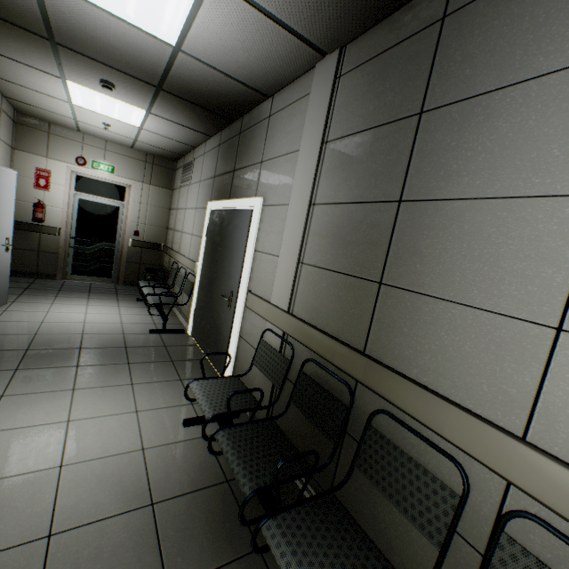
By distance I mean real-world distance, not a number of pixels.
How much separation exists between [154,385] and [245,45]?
3337mm

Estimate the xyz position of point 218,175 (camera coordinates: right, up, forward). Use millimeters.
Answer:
(-1021, 1679, 4387)

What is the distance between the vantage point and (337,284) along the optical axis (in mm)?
2014

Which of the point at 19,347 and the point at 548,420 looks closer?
the point at 548,420

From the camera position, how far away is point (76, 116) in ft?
17.0

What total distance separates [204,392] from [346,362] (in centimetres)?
119

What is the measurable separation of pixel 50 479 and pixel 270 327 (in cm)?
180

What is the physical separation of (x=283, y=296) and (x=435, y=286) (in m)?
1.34

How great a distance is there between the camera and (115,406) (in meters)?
2.61

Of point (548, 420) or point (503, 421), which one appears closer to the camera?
point (548, 420)

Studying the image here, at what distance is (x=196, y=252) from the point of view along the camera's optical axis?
5.00 metres

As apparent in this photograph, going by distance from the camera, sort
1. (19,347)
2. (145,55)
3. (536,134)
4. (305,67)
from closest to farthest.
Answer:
(536,134), (305,67), (145,55), (19,347)

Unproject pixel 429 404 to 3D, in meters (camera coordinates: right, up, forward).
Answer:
(0.69, -0.57, 1.36)

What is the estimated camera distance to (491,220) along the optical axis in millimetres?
1254

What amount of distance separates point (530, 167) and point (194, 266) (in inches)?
177

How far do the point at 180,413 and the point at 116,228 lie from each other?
5978 millimetres

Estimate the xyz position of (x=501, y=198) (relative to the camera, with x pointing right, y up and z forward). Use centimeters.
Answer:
(94, 37, 123)

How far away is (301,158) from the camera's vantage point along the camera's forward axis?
2475mm

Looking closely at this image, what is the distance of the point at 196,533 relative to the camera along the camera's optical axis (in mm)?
1654

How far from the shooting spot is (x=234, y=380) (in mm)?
2553

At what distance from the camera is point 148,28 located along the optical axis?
2387 millimetres

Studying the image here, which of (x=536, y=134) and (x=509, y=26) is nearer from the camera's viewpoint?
(x=536, y=134)

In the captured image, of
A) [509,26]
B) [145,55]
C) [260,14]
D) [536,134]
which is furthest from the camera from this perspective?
[145,55]
